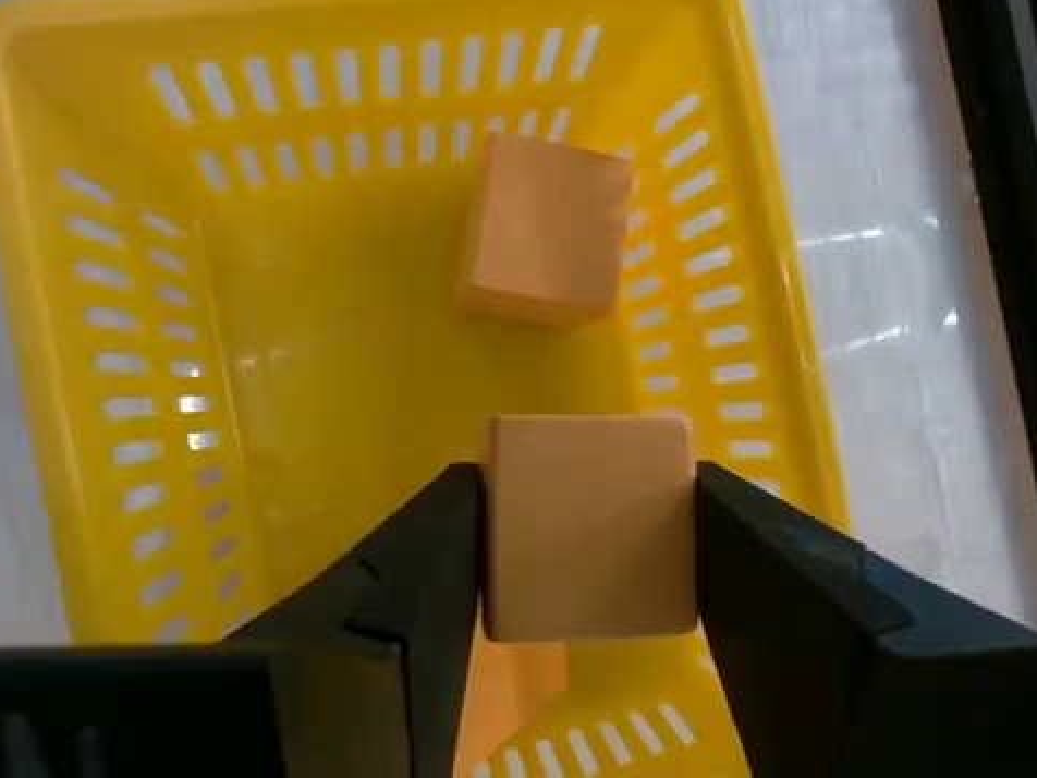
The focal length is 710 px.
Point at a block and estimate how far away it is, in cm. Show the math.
Pixel: (591, 473)
Opposite edges: (590, 417), (590, 637)
Span in the image = 637 - 417 = 220 px
Real span ≈ 2.8 cm
Distance from the camera = focal length * real span / span in the image = 710 * 2.8 / 220 = 9.0 cm
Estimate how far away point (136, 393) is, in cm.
11.5
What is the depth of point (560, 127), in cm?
14.7
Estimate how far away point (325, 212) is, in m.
0.16
